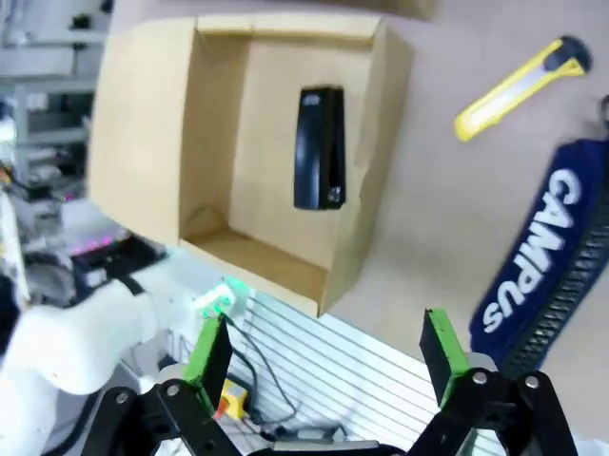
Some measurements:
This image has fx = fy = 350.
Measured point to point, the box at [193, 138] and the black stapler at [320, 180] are 14.5 cm apart.
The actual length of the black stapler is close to 11.2 cm.
